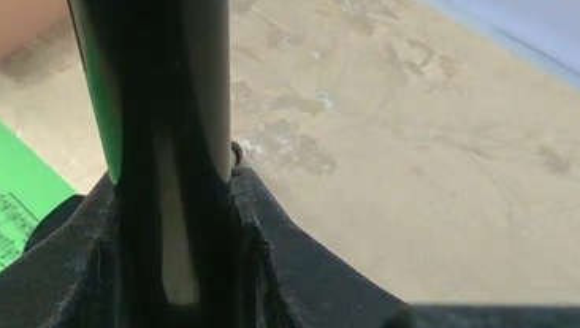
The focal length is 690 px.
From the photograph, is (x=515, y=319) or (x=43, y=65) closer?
(x=515, y=319)

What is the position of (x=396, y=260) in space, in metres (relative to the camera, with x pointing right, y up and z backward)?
(0.064, -0.059, -0.446)

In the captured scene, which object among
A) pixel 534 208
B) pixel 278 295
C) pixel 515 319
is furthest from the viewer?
pixel 534 208

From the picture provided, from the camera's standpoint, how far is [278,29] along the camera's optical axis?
0.560 m

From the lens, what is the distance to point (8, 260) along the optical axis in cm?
42.3

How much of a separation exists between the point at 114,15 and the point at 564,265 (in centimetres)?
42.4

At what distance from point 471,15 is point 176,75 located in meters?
0.544

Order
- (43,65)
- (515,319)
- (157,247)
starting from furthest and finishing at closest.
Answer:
1. (43,65)
2. (157,247)
3. (515,319)

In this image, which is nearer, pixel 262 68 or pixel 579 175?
pixel 579 175

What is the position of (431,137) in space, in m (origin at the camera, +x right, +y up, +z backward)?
(0.097, 0.020, -0.504)

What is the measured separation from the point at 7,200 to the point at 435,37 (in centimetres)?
35.0

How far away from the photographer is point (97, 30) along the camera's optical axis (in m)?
0.083

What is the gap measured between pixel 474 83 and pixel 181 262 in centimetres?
45.9

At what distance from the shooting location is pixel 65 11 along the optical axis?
0.549m

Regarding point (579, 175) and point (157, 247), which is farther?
point (579, 175)

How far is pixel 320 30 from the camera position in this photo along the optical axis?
56.1cm

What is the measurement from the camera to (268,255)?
0.096 m

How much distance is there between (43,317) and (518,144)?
473mm

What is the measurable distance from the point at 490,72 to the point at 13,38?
0.372 meters

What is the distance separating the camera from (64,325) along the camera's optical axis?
68 millimetres

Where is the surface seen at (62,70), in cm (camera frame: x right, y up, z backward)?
(-17.9, 7.3, -51.9)

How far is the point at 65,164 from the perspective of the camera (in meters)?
0.468

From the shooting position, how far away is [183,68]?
88 mm
